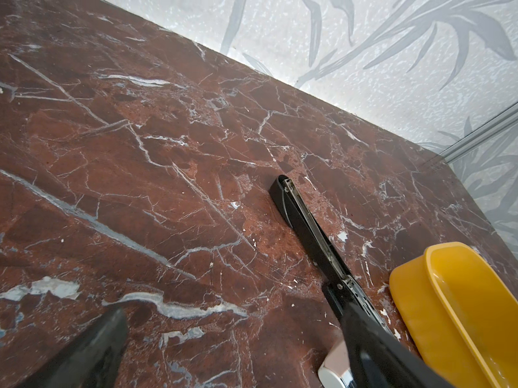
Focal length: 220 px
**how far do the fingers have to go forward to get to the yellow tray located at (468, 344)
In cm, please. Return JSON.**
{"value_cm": 6.6}

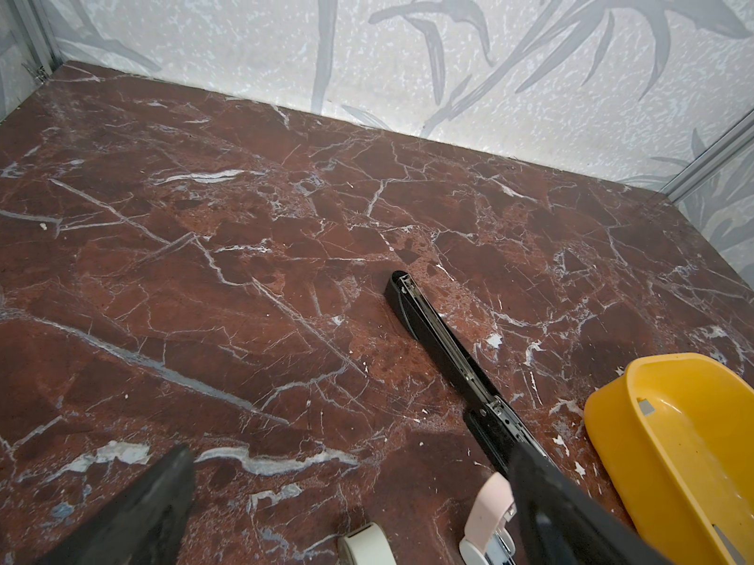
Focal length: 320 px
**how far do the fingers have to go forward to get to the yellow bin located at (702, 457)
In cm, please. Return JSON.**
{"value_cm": 14.5}

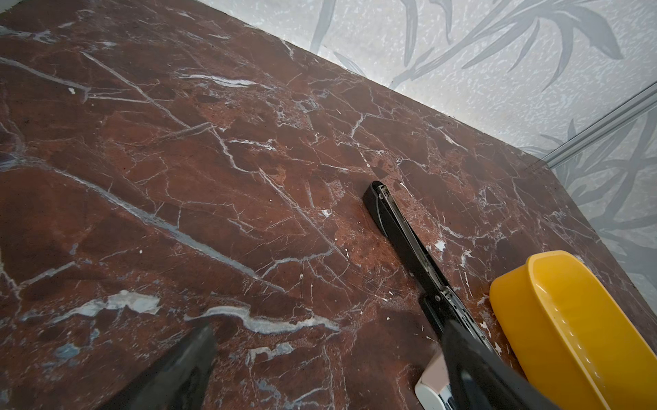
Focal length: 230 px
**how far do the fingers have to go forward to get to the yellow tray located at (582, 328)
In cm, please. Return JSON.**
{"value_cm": 15.0}

